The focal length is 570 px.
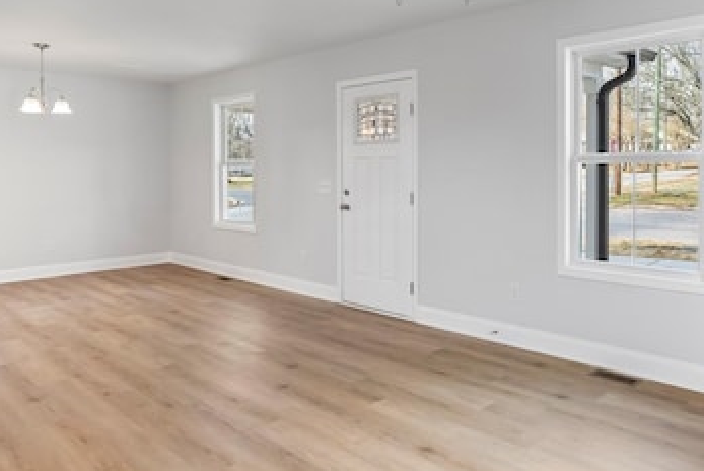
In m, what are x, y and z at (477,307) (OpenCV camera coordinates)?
(1.02, 0.55, 4.49)

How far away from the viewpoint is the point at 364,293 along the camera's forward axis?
5493 millimetres

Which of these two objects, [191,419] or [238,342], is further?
[238,342]

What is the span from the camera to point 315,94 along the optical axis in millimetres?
5837

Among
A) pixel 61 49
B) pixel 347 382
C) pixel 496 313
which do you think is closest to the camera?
pixel 347 382

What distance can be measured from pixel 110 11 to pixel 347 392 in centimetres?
333

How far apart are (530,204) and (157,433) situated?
108 inches

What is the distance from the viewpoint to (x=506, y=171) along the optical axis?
13.6 feet

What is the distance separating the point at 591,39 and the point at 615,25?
18cm

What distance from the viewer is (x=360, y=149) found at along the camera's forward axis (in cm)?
541

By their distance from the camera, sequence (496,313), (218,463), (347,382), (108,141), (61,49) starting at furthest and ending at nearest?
(108,141), (61,49), (496,313), (347,382), (218,463)

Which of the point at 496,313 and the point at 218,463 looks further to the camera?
the point at 496,313

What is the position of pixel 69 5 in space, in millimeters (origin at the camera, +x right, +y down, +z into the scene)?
(-2044, -1711, 4267)

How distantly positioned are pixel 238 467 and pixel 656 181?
9.74 ft

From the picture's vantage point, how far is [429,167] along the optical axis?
15.6ft

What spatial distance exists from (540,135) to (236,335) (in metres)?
2.85

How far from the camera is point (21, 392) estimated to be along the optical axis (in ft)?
12.2

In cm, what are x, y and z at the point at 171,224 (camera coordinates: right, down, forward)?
(-253, -21, 851)

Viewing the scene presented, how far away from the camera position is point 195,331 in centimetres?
492

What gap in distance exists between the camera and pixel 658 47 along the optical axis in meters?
3.40

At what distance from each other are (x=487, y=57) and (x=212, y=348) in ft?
9.95

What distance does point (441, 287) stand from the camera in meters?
4.77
